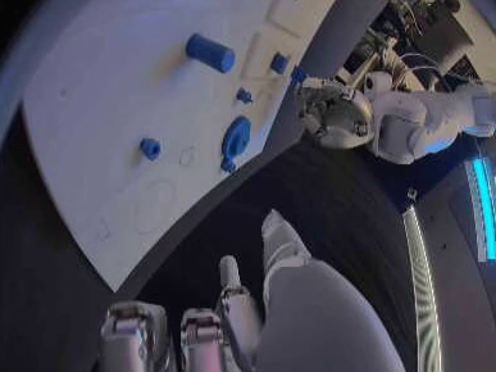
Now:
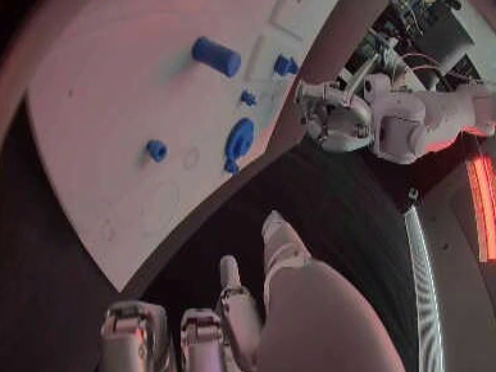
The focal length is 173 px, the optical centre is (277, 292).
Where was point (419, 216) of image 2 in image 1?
[418, 216]
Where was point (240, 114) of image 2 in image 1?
[237, 112]
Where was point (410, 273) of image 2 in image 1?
[409, 275]
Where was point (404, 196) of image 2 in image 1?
[403, 197]
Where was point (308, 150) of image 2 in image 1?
[306, 150]
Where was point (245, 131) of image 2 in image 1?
[242, 129]
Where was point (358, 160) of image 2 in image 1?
[357, 160]
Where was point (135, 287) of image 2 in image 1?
[130, 288]
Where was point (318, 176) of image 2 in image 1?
[317, 176]
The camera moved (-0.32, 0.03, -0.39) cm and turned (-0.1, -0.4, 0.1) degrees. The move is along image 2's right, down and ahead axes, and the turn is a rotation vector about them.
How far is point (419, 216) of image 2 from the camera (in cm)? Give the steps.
Match in image 1: (418, 216)
Lens distortion: too large to triangulate
Estimated depth ≈ 215.5 cm
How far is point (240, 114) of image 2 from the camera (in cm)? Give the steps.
Match in image 1: (237, 112)
Lens distortion: too large to triangulate
Estimated depth ≈ 19.4 cm
